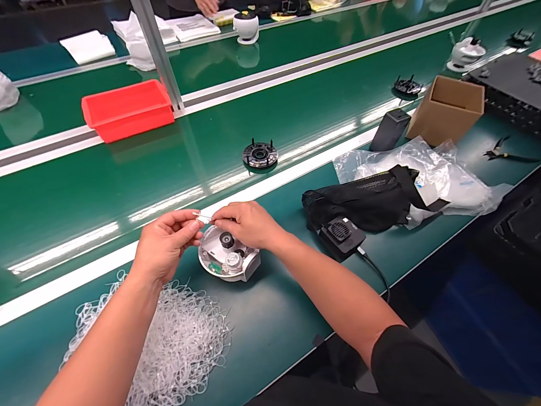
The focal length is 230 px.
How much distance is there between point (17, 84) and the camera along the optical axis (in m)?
0.848

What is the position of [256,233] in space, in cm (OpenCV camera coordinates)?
(-2.4, 5.2, 38.9)

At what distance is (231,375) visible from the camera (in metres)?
0.396

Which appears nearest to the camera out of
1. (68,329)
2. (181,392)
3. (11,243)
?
(181,392)

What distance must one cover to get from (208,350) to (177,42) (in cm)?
132.8

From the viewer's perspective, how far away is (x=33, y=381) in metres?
0.390

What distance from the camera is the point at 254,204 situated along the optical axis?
1.358ft

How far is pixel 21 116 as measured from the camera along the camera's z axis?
89.1 cm

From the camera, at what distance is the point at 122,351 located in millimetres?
309

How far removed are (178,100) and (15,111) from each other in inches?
25.76

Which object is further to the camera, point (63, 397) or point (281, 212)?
point (281, 212)

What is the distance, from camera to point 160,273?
356 millimetres

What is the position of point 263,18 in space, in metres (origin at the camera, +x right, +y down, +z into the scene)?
(-0.040, -1.032, 1.285)

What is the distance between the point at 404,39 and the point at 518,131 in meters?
0.630

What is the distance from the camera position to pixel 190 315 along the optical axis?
0.431 metres

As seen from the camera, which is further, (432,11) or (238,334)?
(432,11)

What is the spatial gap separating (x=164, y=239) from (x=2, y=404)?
380 mm

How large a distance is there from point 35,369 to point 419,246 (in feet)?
2.550

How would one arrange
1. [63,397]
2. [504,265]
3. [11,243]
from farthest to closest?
[504,265] > [11,243] > [63,397]

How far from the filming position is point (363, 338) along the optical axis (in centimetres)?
34.8

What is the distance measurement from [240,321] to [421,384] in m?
0.299

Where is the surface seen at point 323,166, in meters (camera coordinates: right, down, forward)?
(0.154, -0.107, 0.669)

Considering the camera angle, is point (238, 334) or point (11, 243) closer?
point (238, 334)
